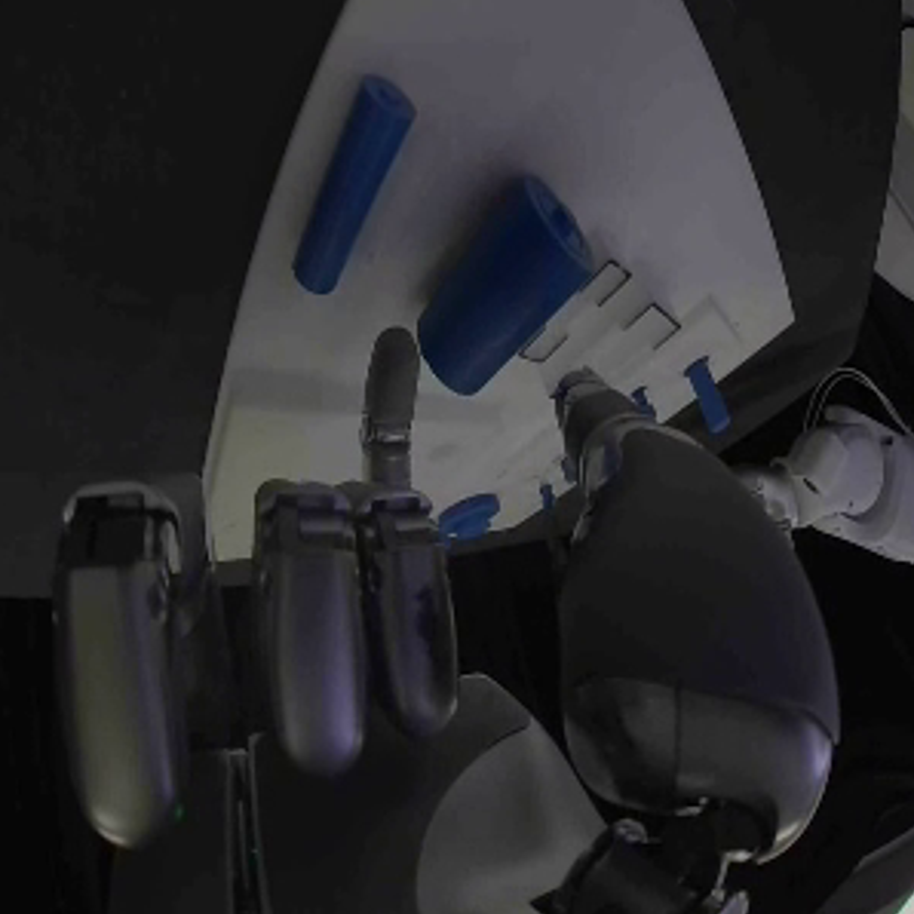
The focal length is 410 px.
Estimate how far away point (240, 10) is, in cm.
6.0
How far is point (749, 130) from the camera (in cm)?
12.6
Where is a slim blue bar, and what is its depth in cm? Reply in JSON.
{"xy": [378, 118], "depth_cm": 8.0}
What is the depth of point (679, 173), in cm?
13.2
